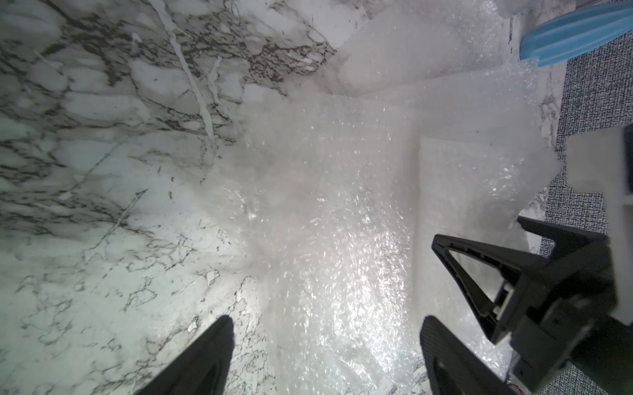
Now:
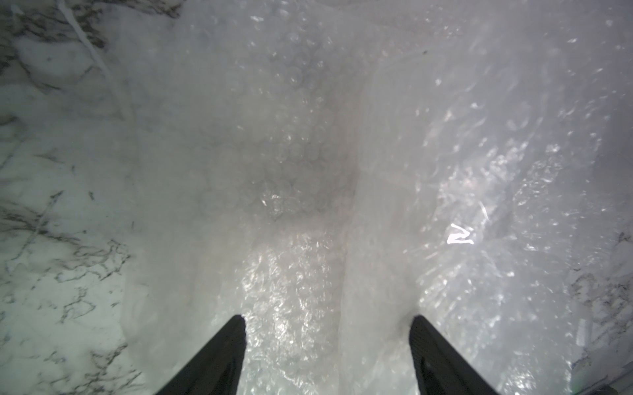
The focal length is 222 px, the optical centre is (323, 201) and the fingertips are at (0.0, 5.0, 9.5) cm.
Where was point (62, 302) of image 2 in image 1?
[128, 291]
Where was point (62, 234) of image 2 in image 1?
[140, 227]
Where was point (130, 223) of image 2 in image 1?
[198, 220]
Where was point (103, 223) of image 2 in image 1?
[176, 219]
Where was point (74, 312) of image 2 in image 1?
[137, 300]
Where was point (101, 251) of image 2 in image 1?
[170, 244]
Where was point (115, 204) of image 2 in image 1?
[189, 203]
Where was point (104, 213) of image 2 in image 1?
[178, 210]
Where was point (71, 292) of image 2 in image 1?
[138, 280]
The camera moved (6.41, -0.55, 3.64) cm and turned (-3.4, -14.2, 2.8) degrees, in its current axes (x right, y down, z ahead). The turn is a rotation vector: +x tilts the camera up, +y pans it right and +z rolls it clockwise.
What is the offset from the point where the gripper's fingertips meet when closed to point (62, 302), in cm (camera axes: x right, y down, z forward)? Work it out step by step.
In image 1: (128, 291)
Lens distortion: small
Corrected for the turn = (128, 291) rotated by (3.4, 14.2, -2.8) degrees = (215, 270)
Disparity in x = 215 − 62 = 153 px
Pixels from centre = 215 − 323 = -108 px
Depth = (focal length × move right − pixels from centre × move ahead) ÷ disparity = (222 × 6.41 − (-108) × 3.64) ÷ 153 = (1423.02 − (-393.12)) ÷ 153 = 1816.14 ÷ 153 = 11.9 cm
Right of the camera ≈ -14.1 cm
Down from the camera ≈ 5.1 cm
From the fingertips = (right, down, depth) − fingertips = (-14.1, 5.1, 11.9) − (0.0, 5.0, 9.5) = (-14.1, 0.1, 2.4) cm
Between the fingers? no
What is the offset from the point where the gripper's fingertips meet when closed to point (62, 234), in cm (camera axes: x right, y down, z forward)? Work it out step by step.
In image 1: (140, 227)
Lens distortion: small
Corrected for the turn = (140, 227) rotated by (3.4, 14.2, -2.8) degrees = (220, 217)
Disparity in x = 220 − 62 = 158 px
Pixels from centre = 220 − 323 = -103 px
Depth = (focal length × move right − pixels from centre × move ahead) ÷ disparity = (222 × 6.41 − (-103) × 3.64) ÷ 158 = (1423.02 − (-374.92)) ÷ 158 = 1797.94 ÷ 158 = 11.4 cm
Right of the camera = (x − centre x) × depth ÷ focal length = (62 − 323) × 11.4 ÷ 222 = -13.4 cm
Down from the camera = (y − centre y) × depth ÷ focal length = (234 − 201) × 11.4 ÷ 222 = 1.7 cm
From the fingertips = (right, down, depth) − fingertips = (-13.4, 1.7, 11.4) − (0.0, 5.0, 9.5) = (-13.4, -3.3, 1.9) cm
Between the fingers? no
